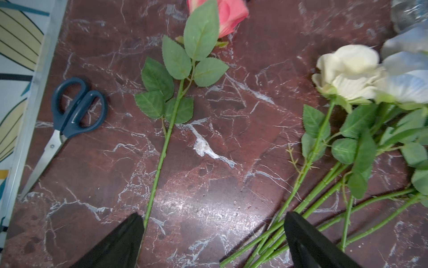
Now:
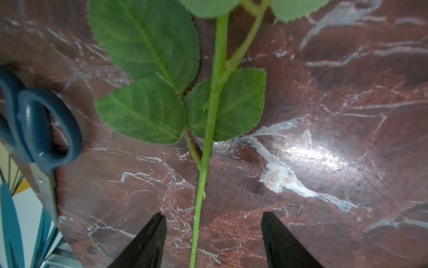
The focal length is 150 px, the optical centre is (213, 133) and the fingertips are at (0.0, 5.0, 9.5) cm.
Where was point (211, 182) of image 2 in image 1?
[169, 150]
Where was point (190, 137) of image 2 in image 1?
[163, 120]
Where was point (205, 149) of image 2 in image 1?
[170, 126]
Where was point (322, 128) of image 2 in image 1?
[215, 122]
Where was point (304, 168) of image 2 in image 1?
[211, 141]
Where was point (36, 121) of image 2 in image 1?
[85, 105]
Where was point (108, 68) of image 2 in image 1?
[136, 90]
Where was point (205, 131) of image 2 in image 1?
[171, 117]
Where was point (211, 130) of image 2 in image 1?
[174, 116]
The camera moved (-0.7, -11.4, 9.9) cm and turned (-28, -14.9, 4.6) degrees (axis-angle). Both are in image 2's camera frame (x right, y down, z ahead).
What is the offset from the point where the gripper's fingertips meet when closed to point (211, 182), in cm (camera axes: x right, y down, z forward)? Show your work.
In image 1: (169, 150)
Lens distortion: small
Without the rotation = (169, 150) rotated by (28, 14.9, -4.6) degrees = (207, 76)
Parallax in y = 76 - 182 = -106 px
Pixels from centre = 76 - 133 = -57 px
Depth = (focal length * move down - pixels from centre * move ahead) / parallax = (150 * (-11.4) - (-57) * 9.9) / (-106) = (-1710 - (-564.3)) / (-106) = -1145.7 / (-106) = 10.8 cm
Right of the camera: about -0.2 cm
Down from the camera: about 3.3 cm
Offset = (right, down, depth) - fingertips = (-0.2, 3.3, 10.8) - (0.0, 5.0, 9.5) = (-0.2, -1.7, 1.3) cm
Between the fingers? no
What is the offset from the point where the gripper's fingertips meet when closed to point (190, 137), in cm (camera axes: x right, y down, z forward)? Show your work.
In image 1: (163, 120)
Lens distortion: small
Without the rotation = (163, 120) rotated by (28, 14.9, -4.6) degrees = (195, 42)
Parallax in y = 42 - 137 = -95 px
Pixels from centre = 42 - 133 = -91 px
Depth = (focal length * move down - pixels from centre * move ahead) / parallax = (150 * (-11.4) - (-91) * 9.9) / (-95) = (-1710 - (-900.9)) / (-95) = -809.1 / (-95) = 8.5 cm
Right of the camera = (x - centre x) * depth / focal length = (190 - 213) * 8.5 / 150 = -1.3 cm
Down from the camera = (y - centre y) * depth / focal length = (137 - 133) * 8.5 / 150 = 0.2 cm
Offset = (right, down, depth) - fingertips = (-1.3, 0.2, 8.5) - (0.0, 5.0, 9.5) = (-1.3, -4.8, -1.0) cm
Between the fingers? no
